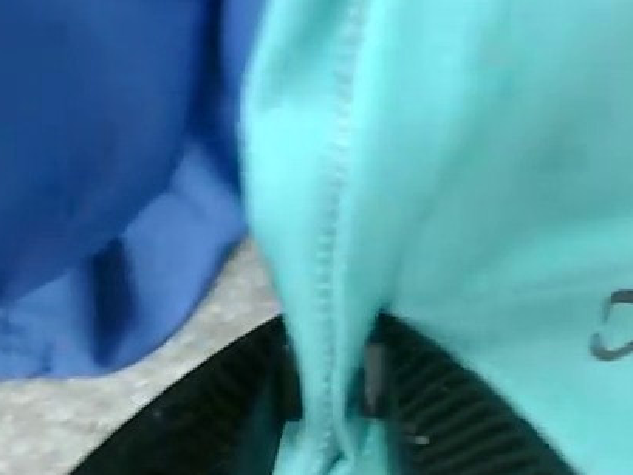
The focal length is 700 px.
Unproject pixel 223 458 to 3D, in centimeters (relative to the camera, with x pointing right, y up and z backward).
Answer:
(-1.2, -2.8, -9.0)

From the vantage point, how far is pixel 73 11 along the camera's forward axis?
7.1 centimetres

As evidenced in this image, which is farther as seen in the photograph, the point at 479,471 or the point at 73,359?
the point at 73,359

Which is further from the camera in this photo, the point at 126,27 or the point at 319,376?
the point at 319,376

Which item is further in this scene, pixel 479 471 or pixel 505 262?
pixel 505 262

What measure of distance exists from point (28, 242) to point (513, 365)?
8.3 centimetres

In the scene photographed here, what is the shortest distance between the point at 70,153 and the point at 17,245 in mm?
11

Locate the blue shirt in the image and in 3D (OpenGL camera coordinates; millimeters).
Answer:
(41, 84), at (-27, 15, -71)

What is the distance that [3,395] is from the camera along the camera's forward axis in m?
0.127

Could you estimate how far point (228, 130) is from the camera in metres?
0.098

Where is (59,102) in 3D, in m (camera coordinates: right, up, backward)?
(-0.026, 0.014, -0.074)

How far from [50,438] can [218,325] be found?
0.042m

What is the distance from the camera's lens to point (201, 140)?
97 millimetres

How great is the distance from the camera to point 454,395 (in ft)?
0.325

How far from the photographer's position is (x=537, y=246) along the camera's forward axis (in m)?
0.114

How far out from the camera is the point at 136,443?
9.2 centimetres

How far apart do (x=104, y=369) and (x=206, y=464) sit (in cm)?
3.0

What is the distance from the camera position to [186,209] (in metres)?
0.103
